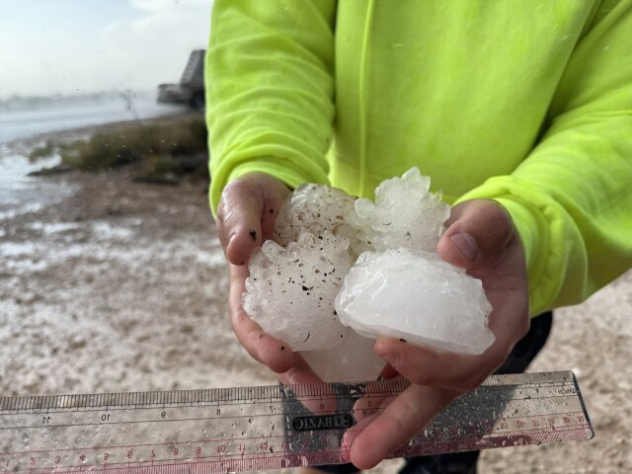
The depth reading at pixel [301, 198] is 50 cm.
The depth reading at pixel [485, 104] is 54 cm.
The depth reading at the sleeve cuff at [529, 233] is 46 cm.
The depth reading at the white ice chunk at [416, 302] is 42 cm.
